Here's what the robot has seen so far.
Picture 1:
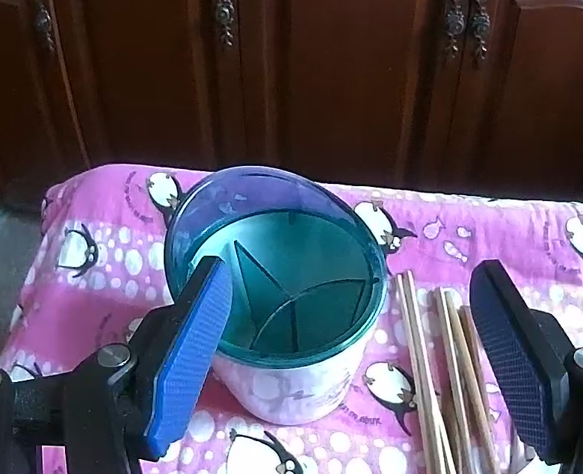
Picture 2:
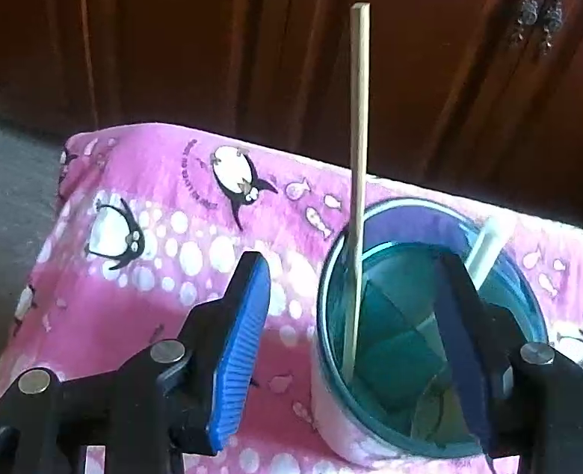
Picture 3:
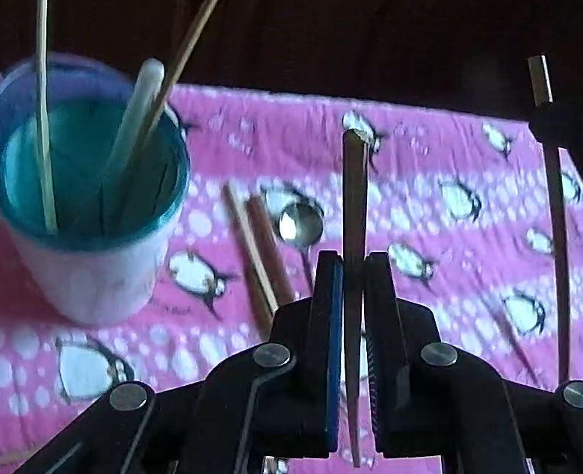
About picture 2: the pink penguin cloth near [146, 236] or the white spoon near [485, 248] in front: the white spoon
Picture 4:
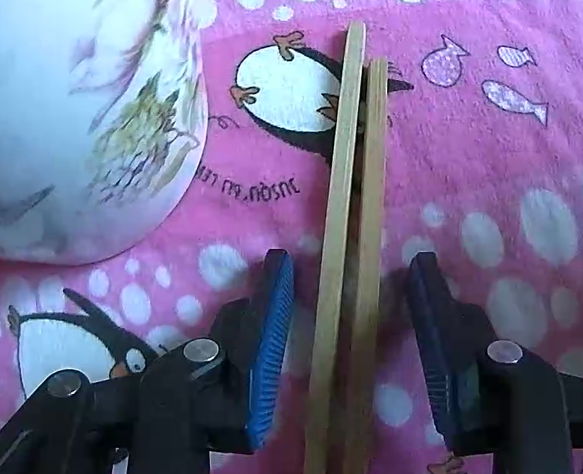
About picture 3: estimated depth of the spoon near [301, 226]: 16 in
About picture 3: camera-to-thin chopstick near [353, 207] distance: 5 in
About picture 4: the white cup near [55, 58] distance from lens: 2 in
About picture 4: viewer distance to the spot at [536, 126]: 5 in
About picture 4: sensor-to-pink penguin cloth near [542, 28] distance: 5 in
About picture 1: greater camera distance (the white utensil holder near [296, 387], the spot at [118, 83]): the spot at [118, 83]
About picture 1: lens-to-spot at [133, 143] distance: 38 in
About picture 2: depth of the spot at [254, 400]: 11 in
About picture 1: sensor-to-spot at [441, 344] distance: 13 in
